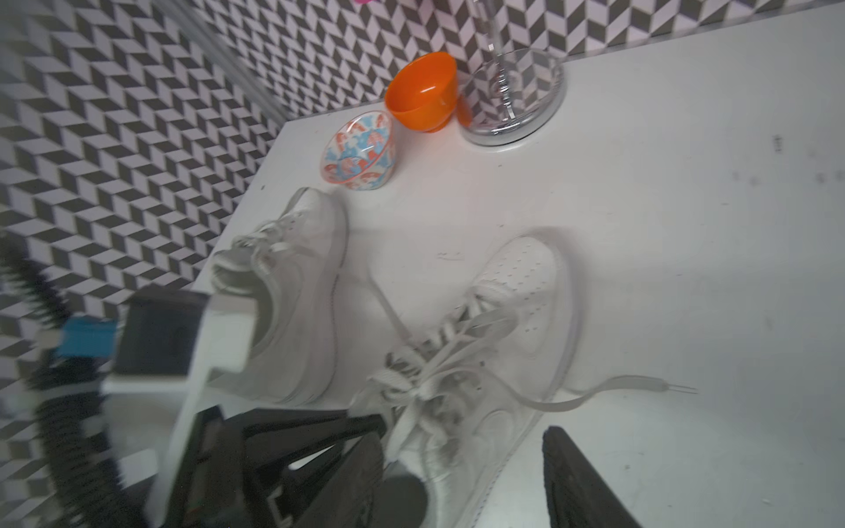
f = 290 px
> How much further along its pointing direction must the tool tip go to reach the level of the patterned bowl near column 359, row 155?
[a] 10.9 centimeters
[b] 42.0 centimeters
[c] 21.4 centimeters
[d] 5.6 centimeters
b
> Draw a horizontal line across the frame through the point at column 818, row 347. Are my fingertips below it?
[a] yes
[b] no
a
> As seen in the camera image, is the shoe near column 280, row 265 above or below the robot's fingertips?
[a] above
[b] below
a
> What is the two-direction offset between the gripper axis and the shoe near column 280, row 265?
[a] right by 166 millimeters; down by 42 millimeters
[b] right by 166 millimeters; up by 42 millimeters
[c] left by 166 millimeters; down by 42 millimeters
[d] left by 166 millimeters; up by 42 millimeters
c
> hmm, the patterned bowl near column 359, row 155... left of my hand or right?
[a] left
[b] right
a
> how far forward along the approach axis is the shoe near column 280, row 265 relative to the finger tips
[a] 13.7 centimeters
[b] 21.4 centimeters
b
